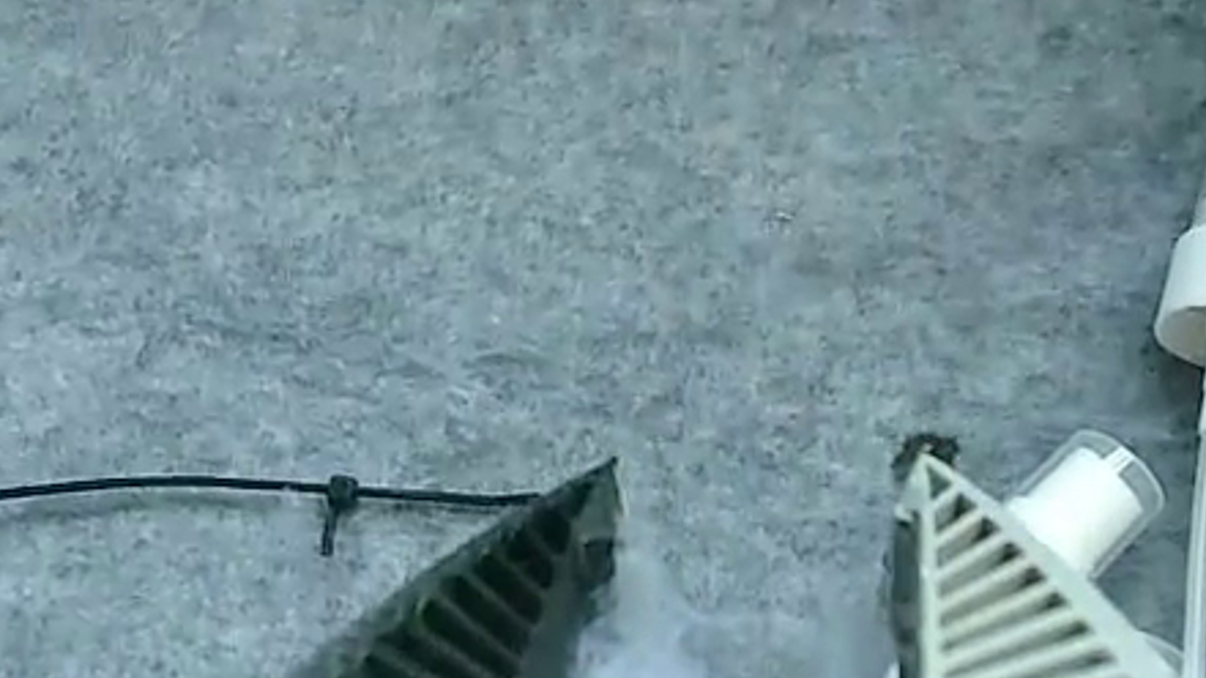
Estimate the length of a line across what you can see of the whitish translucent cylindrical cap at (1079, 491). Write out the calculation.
Real span ~ 1.8 cm
Edge pixels: (1048, 460), (1131, 543)
Span in pixels = sqrt((1131 - 1048)**2 + (543 - 460)**2) = 117 px
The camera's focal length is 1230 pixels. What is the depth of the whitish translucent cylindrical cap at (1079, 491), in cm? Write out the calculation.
Distance from the camera = focal length * real span / span in pixels = 1230 * 1.8 / 117 = 18.9 cm
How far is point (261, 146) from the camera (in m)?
0.24
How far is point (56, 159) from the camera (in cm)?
24.6
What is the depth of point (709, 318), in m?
0.22
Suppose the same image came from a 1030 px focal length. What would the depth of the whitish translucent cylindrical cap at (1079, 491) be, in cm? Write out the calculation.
Distance from the camera = focal length * real span / span in pixels = 1030 * 1.8 / 117 = 15.8 cm
